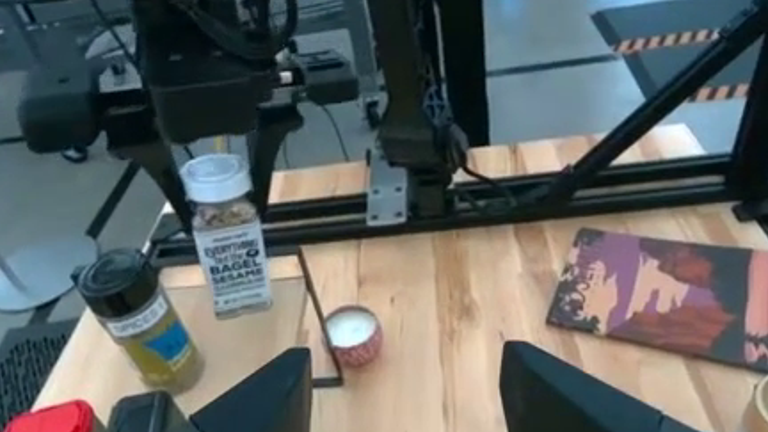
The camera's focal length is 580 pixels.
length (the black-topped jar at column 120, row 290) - 0.111 m.
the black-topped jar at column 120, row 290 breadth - 0.041 m.
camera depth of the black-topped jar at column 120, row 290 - 0.345 m.
